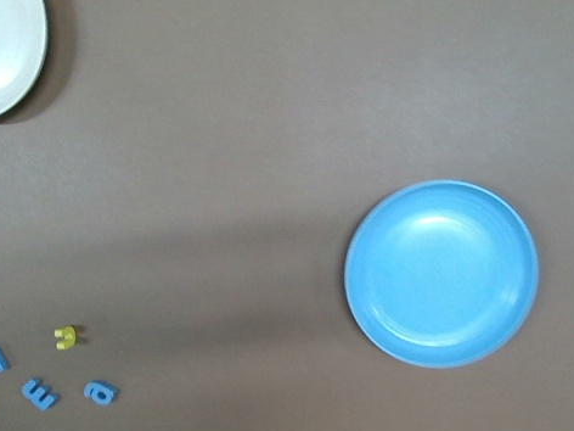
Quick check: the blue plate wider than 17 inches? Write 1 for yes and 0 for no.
0

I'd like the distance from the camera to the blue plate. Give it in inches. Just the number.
19.9

